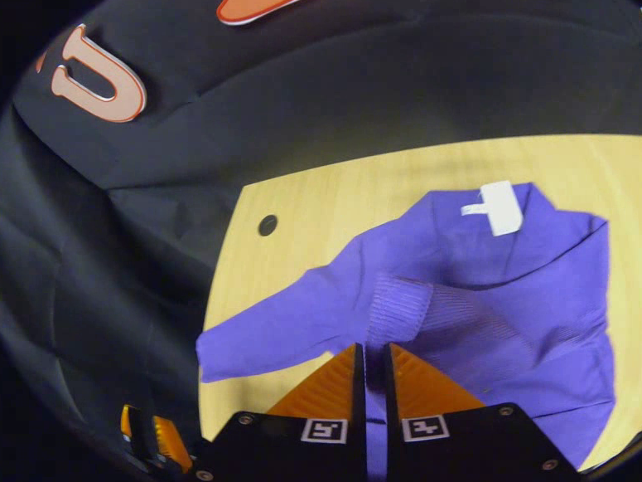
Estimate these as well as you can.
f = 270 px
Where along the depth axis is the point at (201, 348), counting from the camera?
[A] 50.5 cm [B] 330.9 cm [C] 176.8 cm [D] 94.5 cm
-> A
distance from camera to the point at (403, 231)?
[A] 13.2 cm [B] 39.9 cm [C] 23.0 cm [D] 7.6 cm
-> B
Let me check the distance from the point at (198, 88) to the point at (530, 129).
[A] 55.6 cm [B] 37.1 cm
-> A
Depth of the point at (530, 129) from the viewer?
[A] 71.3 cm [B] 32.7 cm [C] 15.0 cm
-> B
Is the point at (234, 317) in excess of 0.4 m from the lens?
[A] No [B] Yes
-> B
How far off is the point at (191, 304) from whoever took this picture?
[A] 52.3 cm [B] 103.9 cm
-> B
